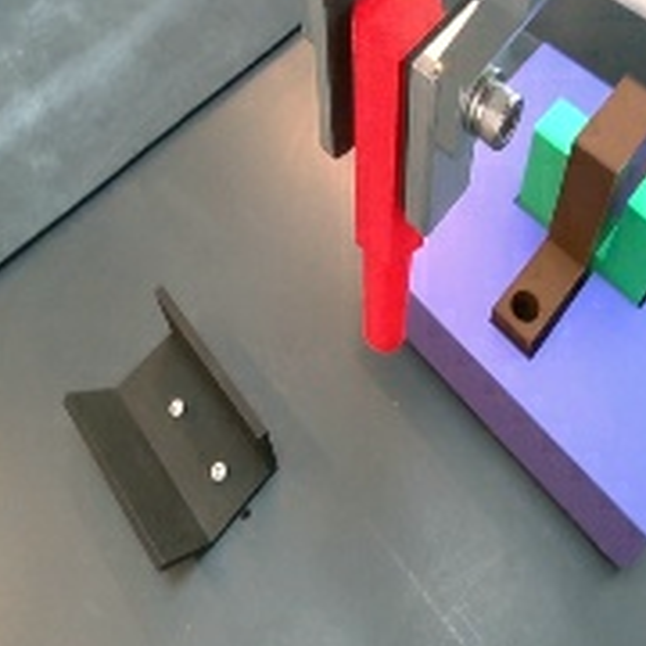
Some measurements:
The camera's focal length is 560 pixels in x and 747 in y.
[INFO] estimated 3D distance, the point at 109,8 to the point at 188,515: 35.1 cm.
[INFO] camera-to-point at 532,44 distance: 54.3 cm.
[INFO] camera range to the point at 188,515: 37.8 cm.
